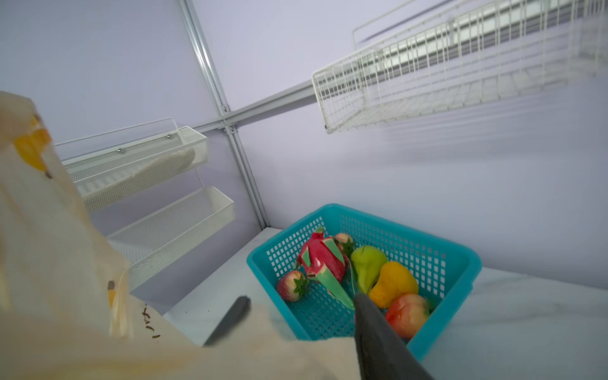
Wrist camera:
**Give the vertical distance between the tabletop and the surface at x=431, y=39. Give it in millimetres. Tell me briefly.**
Measured up from the tabletop, the surface at x=431, y=39 is at 383 mm.

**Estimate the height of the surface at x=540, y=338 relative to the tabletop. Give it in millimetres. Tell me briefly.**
The surface at x=540, y=338 is 0 mm above the tabletop.

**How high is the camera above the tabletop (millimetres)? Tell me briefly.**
The camera is 358 mm above the tabletop.

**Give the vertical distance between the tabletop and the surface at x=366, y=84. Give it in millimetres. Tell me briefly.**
Measured up from the tabletop, the surface at x=366, y=84 is at 353 mm.

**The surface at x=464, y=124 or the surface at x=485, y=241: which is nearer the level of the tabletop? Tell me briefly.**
Of the surface at x=464, y=124 and the surface at x=485, y=241, the surface at x=485, y=241 is lower.

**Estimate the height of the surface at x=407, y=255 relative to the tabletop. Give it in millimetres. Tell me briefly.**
Relative to the tabletop, the height of the surface at x=407, y=255 is 61 mm.

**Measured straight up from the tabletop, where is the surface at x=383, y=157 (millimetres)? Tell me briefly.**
Measured up from the tabletop, the surface at x=383, y=157 is at 207 mm.

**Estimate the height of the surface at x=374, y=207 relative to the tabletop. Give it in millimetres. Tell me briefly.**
Measured up from the tabletop, the surface at x=374, y=207 is at 91 mm.

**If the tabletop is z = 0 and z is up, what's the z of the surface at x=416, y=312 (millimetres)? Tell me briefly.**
Measured up from the tabletop, the surface at x=416, y=312 is at 52 mm.

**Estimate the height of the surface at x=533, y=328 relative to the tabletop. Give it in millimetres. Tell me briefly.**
The surface at x=533, y=328 is 0 mm above the tabletop.

